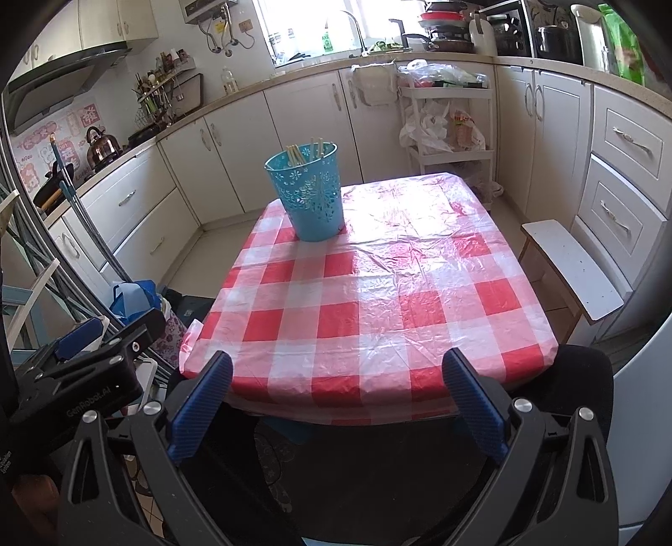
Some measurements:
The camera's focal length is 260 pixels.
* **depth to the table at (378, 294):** 35.6 cm
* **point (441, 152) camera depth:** 88.4 cm
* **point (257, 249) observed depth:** 50.3 cm
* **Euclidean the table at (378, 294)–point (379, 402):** 15.0 cm
